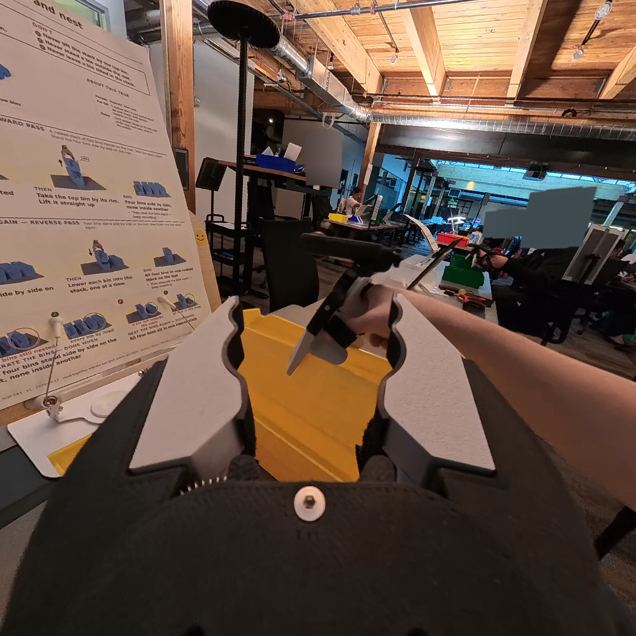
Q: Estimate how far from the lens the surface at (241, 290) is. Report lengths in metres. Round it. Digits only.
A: 2.8
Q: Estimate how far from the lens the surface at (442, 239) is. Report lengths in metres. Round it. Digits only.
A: 3.6
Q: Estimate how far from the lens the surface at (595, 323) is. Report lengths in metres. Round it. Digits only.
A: 3.9
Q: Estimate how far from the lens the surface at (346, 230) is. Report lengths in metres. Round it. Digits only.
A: 4.5
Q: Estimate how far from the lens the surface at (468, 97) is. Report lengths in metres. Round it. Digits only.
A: 4.6
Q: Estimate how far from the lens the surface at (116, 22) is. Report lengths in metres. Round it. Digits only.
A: 2.8
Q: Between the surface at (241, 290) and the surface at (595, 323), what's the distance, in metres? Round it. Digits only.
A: 5.0
